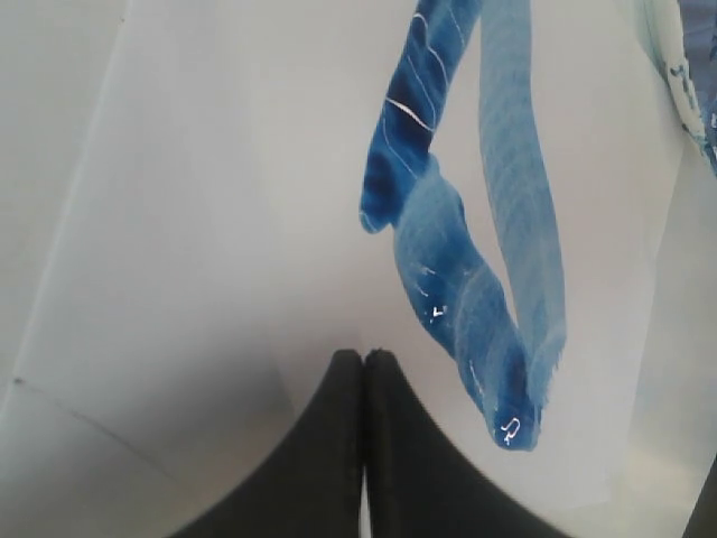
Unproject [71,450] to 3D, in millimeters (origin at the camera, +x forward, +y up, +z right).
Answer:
(94, -35, -48)

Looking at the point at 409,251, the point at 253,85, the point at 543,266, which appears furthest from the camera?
the point at 543,266

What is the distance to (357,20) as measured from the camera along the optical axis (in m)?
0.136

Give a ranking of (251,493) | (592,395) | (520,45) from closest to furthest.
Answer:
(251,493) → (520,45) → (592,395)

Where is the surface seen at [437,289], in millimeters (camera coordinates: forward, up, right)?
(164, -14, 24)

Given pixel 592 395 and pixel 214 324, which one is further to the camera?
pixel 592 395

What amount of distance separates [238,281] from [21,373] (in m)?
0.041

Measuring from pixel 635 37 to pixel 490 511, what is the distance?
0.854 ft

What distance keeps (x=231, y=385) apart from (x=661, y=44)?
10.07 inches

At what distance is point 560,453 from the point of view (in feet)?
0.763

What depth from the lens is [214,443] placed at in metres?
0.113

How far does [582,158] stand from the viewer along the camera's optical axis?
0.231 metres

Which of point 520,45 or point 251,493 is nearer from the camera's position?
point 251,493

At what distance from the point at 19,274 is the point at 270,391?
5.6 centimetres

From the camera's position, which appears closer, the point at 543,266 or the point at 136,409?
the point at 136,409

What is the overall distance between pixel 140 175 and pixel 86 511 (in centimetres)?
5.9

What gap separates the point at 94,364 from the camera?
9.6 centimetres

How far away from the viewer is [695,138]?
0.277m

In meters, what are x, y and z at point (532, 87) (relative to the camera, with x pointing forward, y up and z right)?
(0.197, 0.056, 0.063)

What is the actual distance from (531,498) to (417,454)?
165 mm

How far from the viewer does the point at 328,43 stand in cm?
13.0

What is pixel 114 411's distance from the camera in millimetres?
99

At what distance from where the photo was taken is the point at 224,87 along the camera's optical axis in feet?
0.365
